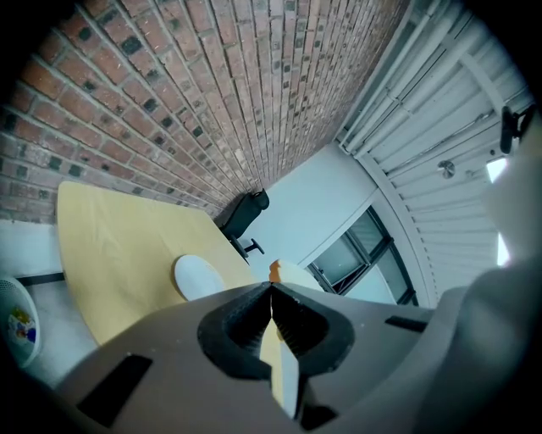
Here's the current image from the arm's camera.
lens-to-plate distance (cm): 26
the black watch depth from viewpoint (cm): No black watch in this image.
